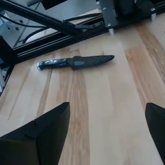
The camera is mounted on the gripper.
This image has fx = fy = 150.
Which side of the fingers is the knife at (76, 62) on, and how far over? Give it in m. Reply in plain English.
Lining my fingers up with the knife at (76, 62) takes a sideways move of 0.050 meters to the left.

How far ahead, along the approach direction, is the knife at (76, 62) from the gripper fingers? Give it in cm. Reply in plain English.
Depth-wise, along the approach, the knife at (76, 62) lies in front of the fingers by 22.7 centimeters.

